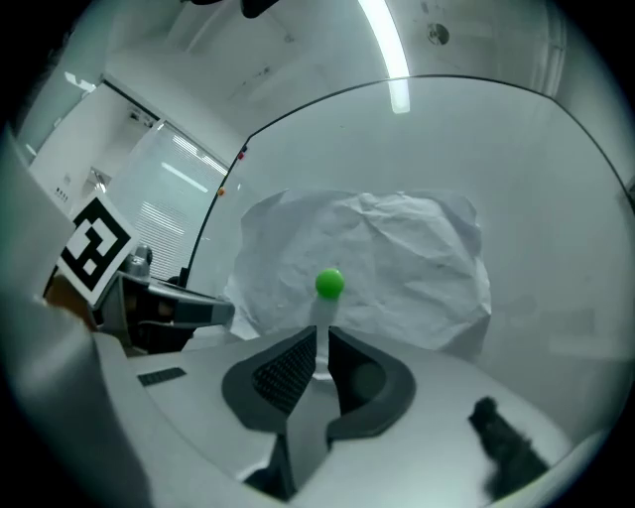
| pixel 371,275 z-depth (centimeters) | 13.8 |
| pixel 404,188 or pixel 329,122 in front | pixel 404,188 |
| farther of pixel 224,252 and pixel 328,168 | pixel 224,252 |
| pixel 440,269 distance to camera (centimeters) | 10.9 |
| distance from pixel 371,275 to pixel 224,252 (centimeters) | 27.5 |
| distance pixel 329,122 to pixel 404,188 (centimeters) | 26.2 |
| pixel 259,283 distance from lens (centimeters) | 19.3 |
